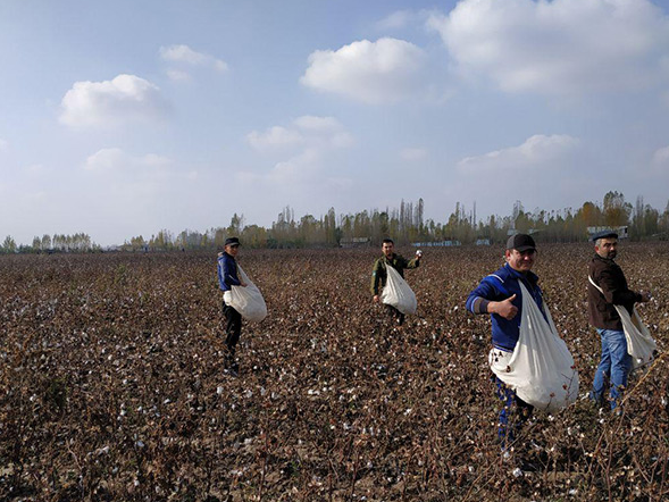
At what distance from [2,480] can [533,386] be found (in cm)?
398

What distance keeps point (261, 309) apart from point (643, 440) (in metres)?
4.54

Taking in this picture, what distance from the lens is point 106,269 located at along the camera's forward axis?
21358 millimetres

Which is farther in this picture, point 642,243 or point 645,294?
point 642,243

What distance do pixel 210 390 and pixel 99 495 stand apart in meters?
1.68

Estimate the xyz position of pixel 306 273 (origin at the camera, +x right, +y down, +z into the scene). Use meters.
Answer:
(-1.08, 0.89, 17.79)

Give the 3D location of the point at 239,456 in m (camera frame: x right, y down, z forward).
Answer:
(-0.76, 1.66, 3.65)

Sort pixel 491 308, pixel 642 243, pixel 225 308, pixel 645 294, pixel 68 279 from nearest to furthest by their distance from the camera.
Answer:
pixel 491 308 < pixel 645 294 < pixel 225 308 < pixel 68 279 < pixel 642 243

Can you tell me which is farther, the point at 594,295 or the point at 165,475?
the point at 594,295

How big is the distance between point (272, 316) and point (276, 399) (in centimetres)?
519

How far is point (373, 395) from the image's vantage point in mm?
4798

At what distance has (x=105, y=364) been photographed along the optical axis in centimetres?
598

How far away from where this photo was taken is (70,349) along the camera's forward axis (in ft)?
22.3

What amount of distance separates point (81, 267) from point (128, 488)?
2358 cm

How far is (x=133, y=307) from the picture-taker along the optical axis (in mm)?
10573

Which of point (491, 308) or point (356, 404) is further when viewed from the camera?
point (356, 404)

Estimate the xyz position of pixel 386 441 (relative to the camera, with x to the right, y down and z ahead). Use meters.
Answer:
(0.44, 1.60, 3.72)

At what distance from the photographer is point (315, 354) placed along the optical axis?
6152 mm

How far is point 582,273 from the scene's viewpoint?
46.9ft

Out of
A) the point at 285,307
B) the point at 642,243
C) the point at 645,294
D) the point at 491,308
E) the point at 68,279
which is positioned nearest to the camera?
the point at 491,308

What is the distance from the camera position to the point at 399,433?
4002 millimetres

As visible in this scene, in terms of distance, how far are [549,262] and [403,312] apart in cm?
1489

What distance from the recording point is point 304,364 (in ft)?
19.4
